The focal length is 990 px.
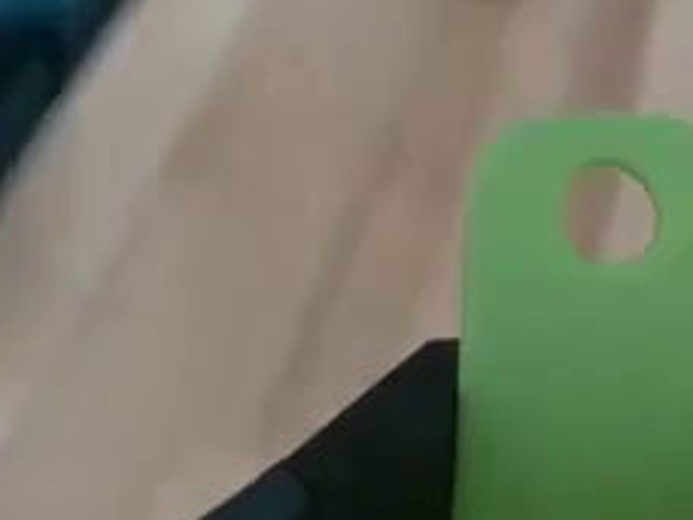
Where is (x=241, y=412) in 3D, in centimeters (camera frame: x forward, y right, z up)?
(25.7, -2.5, -3.8)

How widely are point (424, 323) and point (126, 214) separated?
99 millimetres

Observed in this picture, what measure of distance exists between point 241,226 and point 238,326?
0.034m

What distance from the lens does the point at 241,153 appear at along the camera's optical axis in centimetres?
30.8

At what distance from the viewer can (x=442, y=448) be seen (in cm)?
8.6

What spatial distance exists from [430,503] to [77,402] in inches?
7.85

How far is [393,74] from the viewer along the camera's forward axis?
0.317 m

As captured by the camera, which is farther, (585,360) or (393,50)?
(393,50)

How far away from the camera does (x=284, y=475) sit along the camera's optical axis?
2.96 inches

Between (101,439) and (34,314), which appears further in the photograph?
(34,314)

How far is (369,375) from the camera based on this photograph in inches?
10.09

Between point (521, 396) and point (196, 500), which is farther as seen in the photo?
point (196, 500)

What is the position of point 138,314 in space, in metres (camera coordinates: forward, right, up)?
(0.280, -0.055, -0.015)

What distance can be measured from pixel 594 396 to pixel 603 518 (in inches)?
0.40

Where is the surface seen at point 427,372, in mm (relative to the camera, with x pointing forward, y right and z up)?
(96, 8, -11)

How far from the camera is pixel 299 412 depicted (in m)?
0.254

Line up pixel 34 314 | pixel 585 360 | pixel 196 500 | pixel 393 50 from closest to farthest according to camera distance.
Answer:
pixel 585 360
pixel 196 500
pixel 34 314
pixel 393 50

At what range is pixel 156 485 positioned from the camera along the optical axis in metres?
0.250

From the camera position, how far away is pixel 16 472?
259 millimetres

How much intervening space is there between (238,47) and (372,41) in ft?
0.148

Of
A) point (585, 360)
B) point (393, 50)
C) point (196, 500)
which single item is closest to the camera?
point (585, 360)

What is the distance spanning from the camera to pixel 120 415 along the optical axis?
0.863 feet

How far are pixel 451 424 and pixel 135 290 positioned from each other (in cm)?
20.6
